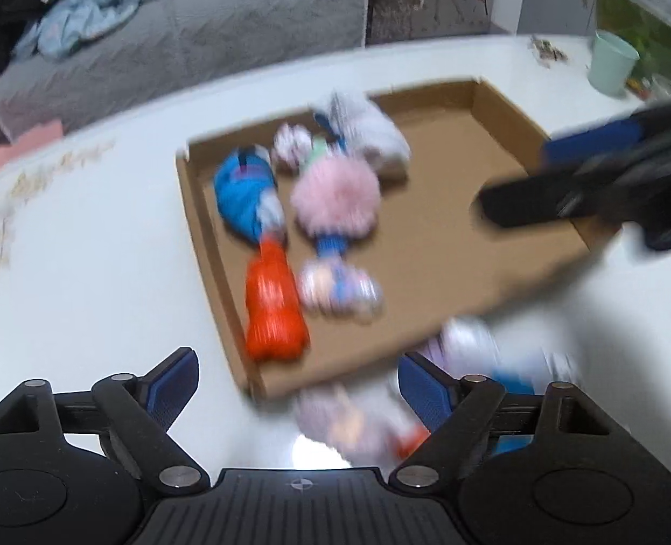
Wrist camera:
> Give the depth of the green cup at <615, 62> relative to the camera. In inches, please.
Somewhere near 16.8 in.
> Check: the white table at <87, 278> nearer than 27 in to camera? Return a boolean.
true
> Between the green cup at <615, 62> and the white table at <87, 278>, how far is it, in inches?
Just about 28.3 in.
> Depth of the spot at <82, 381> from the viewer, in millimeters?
262 mm.
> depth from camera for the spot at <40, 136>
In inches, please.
That's 33.1 in.
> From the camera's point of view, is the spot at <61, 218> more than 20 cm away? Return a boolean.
true
